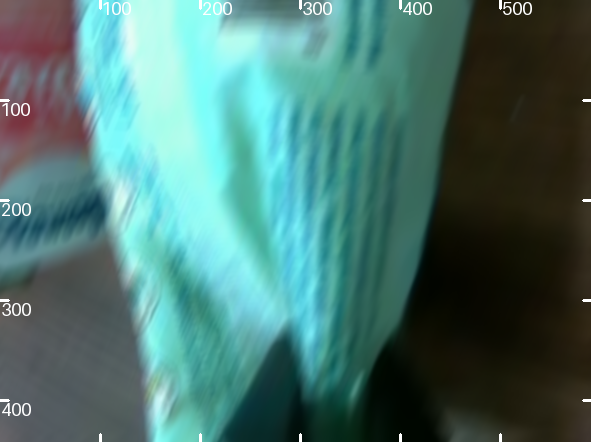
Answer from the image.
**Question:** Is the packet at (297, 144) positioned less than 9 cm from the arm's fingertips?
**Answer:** yep

